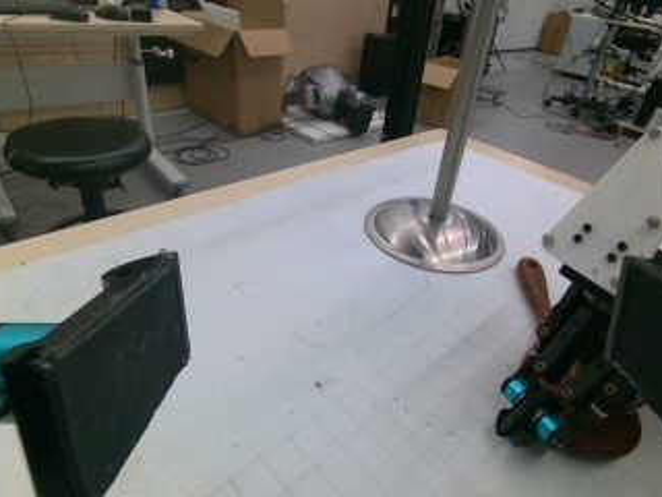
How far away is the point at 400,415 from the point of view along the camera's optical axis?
28.1 cm

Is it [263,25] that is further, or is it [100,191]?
[263,25]

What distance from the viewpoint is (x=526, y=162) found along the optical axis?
69.3 cm

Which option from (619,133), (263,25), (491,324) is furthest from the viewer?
(619,133)

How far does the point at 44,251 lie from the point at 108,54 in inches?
73.35

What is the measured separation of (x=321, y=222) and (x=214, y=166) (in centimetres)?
158.5

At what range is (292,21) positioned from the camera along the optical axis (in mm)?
2658

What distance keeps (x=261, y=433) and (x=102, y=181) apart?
973 mm

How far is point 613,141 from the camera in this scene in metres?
2.883

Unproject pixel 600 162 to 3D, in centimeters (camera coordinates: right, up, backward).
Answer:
(153.8, 48.9, -246.9)

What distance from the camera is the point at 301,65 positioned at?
2837 mm

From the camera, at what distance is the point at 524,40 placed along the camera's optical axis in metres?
4.291

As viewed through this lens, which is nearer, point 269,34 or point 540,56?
point 269,34

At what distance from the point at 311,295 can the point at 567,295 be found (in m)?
0.194

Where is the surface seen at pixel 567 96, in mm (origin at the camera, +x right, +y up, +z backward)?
(1834, 1176, -3364)

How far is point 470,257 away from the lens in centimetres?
43.3

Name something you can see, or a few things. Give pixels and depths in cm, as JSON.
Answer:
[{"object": "spoon", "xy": [536, 282], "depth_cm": 39.9}, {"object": "stand", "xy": [431, 232], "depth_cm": 45.6}]

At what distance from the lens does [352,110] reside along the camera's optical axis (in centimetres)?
238.0
